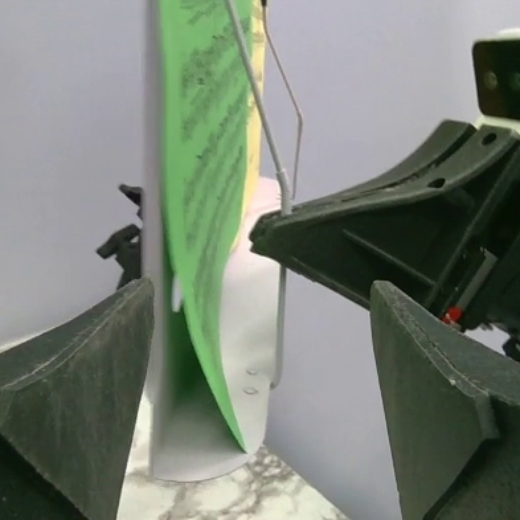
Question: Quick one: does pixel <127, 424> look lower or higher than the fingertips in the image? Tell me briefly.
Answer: Pixel <127, 424> is lower in the image.

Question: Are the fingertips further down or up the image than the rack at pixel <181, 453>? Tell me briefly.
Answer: The fingertips are further up in the image.

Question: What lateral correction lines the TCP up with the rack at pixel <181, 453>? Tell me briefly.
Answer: 3.0 centimeters to the left.

